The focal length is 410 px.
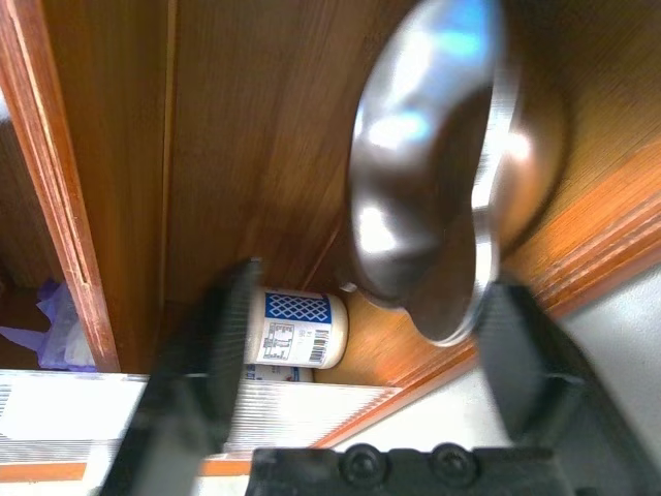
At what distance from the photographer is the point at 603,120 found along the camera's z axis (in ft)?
0.38

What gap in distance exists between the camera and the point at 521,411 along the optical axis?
81mm

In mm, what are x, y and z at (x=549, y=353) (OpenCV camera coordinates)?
(42, 20, 76)

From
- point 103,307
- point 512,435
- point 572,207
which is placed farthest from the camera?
point 103,307

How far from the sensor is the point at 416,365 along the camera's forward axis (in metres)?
0.21

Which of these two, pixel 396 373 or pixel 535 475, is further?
pixel 396 373

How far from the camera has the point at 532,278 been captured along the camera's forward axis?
133 millimetres

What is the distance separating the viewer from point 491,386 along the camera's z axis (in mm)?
93

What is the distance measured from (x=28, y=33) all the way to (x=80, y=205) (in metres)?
0.05

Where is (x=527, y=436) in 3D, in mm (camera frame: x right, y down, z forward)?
(40, 37, 80)

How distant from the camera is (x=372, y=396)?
0.786 feet

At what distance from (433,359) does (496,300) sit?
0.384 feet

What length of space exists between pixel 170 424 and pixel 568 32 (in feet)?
0.52

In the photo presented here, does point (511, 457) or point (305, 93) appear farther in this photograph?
point (305, 93)

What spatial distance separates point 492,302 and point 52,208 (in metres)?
0.12

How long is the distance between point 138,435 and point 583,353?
3.13 inches

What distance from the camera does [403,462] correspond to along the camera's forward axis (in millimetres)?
66

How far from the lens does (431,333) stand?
0.389ft

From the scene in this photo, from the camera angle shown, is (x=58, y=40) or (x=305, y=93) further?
(x=305, y=93)

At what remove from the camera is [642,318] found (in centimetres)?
10.3

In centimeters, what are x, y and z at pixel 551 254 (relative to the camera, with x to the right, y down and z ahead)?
(7.0, 0.2, 12.7)

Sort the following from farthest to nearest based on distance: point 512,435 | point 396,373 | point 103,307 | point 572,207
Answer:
point 396,373 > point 103,307 > point 572,207 > point 512,435
